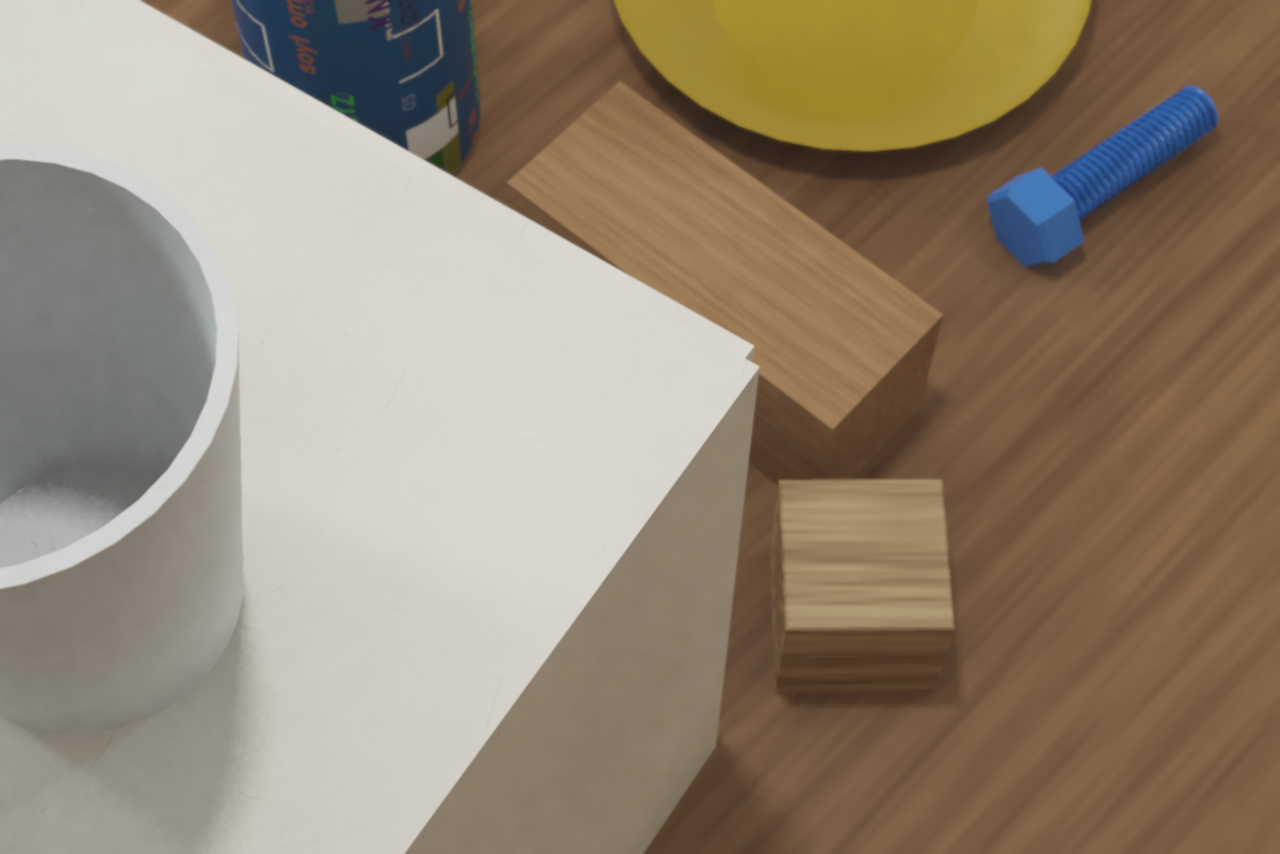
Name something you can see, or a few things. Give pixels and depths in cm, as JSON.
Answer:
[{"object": "block", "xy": [742, 279], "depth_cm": 59.4}]

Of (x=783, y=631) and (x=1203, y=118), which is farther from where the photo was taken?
(x=1203, y=118)

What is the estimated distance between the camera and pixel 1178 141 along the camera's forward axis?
0.66 m

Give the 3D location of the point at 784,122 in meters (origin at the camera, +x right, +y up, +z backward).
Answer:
(0.043, 0.090, -0.660)

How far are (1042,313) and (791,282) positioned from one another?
0.10 metres

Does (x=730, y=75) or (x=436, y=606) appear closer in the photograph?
(x=436, y=606)

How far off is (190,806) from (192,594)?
0.148ft

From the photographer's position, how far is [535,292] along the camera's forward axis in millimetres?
418

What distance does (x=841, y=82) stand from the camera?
68.4cm

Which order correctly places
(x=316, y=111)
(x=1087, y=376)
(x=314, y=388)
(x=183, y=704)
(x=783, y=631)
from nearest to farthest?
1. (x=183, y=704)
2. (x=314, y=388)
3. (x=316, y=111)
4. (x=783, y=631)
5. (x=1087, y=376)

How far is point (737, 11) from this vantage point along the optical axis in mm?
697

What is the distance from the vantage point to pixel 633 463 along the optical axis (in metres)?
0.40

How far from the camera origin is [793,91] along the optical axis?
26.71 inches

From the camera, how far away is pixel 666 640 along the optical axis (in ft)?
1.51

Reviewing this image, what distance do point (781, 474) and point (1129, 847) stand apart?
0.14m

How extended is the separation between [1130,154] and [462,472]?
0.32 meters

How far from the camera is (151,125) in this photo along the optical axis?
435 millimetres

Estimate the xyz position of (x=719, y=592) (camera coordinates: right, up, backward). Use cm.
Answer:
(1.7, -3.6, -48.5)
